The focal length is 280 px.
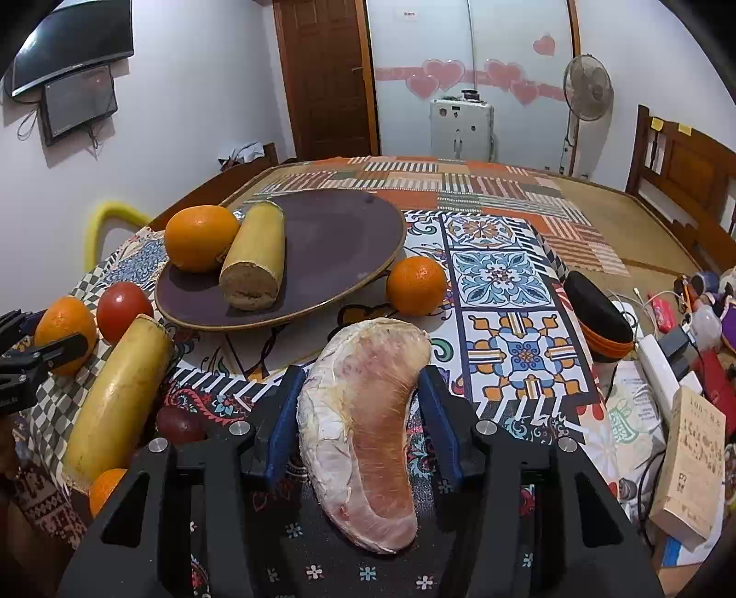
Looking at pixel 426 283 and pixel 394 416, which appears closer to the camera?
pixel 394 416

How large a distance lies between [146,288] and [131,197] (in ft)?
4.33

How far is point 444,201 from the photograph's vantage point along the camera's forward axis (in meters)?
0.73

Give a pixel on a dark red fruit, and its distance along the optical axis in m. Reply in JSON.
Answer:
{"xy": [180, 423], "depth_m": 0.099}

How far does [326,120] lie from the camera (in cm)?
225.6

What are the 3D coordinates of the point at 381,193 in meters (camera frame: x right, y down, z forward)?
(0.064, -0.334, 0.802)

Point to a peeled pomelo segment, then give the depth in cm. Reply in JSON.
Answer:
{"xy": [364, 428], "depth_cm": 9.1}

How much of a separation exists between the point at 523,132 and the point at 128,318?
2212 millimetres

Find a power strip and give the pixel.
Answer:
[663, 364]

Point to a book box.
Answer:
(695,465)

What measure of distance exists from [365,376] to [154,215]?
1623 millimetres

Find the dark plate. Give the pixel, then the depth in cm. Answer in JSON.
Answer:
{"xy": [341, 239], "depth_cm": 20.8}

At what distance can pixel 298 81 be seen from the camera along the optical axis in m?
2.01

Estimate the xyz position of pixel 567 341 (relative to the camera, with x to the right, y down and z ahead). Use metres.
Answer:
(0.117, 0.020, 0.128)

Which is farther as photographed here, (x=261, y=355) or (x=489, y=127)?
(x=489, y=127)

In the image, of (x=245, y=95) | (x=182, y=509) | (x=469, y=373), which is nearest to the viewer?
(x=182, y=509)

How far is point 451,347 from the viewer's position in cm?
14.0

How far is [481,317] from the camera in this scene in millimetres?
152

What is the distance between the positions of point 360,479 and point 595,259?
0.71 meters

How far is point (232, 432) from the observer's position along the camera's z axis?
7.0 cm

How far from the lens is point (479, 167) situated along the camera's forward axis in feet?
3.27

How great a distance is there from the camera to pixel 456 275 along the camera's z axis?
183 mm
